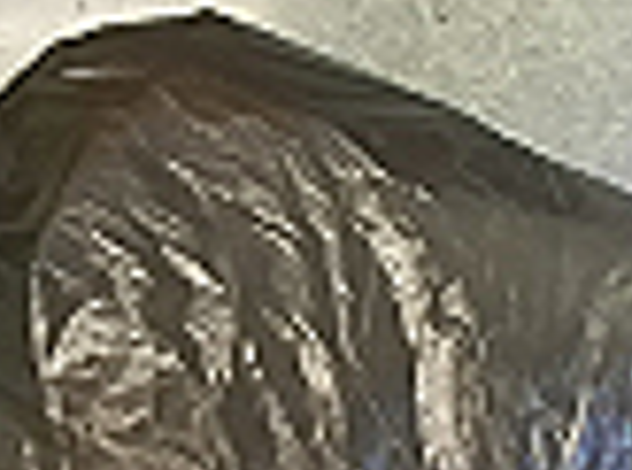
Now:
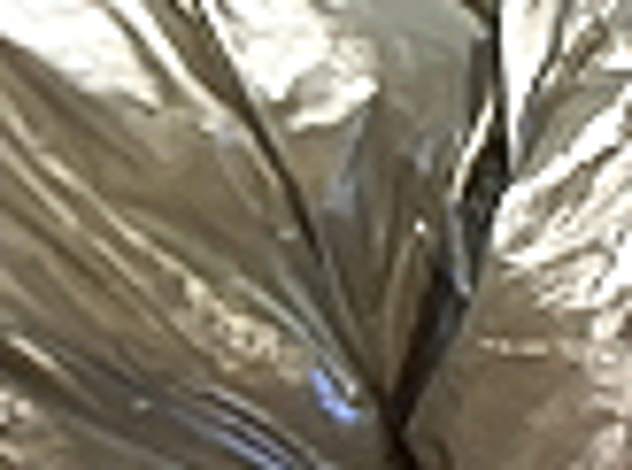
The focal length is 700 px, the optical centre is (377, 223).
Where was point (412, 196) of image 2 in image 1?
out of view
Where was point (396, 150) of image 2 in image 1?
out of view
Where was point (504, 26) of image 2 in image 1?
out of view
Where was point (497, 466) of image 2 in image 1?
out of view
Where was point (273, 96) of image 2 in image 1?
out of view
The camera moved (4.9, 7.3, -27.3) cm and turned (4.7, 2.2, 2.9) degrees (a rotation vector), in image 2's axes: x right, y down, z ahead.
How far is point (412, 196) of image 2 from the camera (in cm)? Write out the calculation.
In image 1: out of view, so can't triangulate
Depth by eye ≈ 11.6 cm
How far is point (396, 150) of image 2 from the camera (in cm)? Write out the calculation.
In image 1: out of view, so can't triangulate
Depth by eye ≈ 11.3 cm
